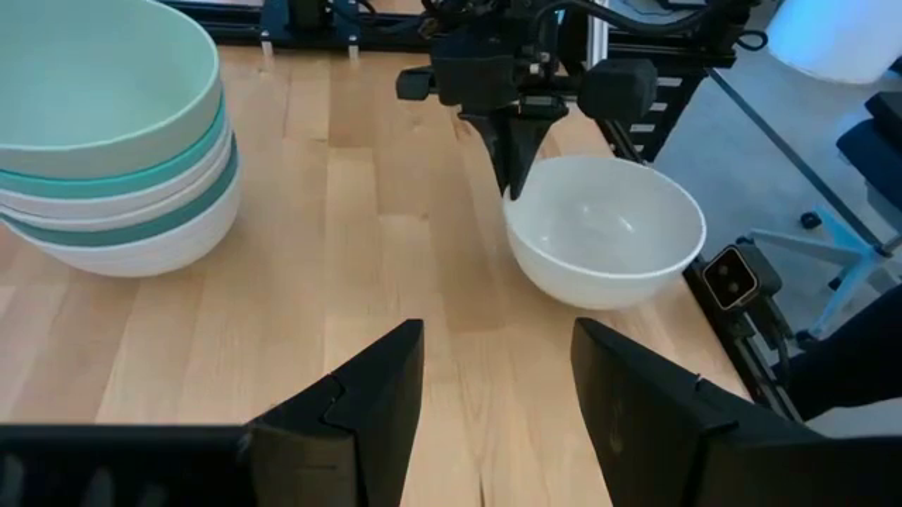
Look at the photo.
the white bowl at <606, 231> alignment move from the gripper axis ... right: 12.0 cm, down: 5.8 cm
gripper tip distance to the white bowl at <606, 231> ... 31.2 cm
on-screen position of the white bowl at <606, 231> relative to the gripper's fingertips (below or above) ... above
